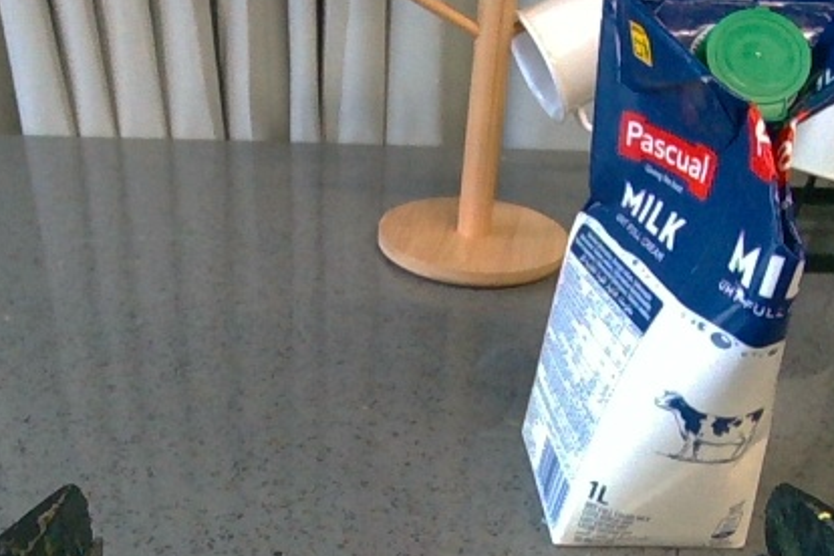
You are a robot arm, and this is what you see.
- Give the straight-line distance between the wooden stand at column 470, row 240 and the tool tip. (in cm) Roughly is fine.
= 43
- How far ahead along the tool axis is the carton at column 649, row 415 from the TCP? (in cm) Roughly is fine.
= 13
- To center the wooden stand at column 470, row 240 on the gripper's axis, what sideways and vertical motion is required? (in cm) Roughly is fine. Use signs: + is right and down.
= [7, 14]
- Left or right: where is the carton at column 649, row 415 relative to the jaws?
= right
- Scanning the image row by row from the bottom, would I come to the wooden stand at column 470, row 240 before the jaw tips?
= no
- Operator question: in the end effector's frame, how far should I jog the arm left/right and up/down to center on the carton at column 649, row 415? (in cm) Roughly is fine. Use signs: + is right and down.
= [9, 8]
